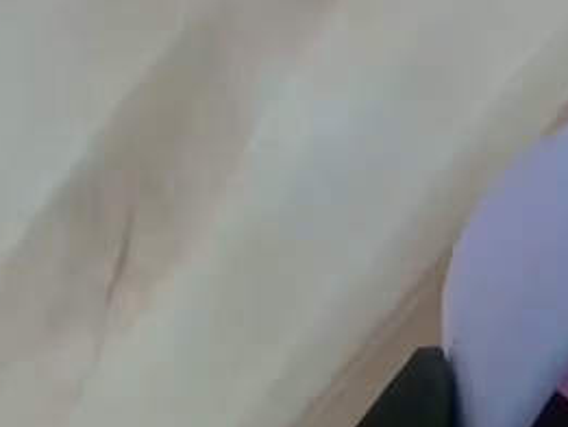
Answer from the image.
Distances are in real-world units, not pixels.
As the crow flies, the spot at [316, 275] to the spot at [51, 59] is 10.5 cm.
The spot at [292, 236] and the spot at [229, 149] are 3.3 cm apart.
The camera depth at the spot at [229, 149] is 22.4 cm.
